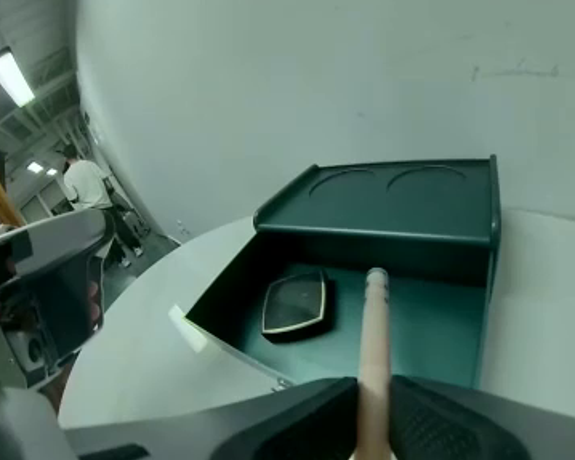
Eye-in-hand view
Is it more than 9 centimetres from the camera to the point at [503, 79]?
Yes.

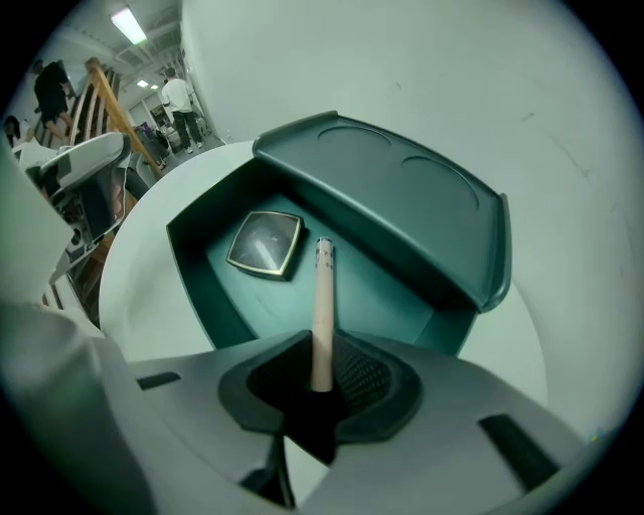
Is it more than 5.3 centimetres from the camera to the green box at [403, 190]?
Yes.

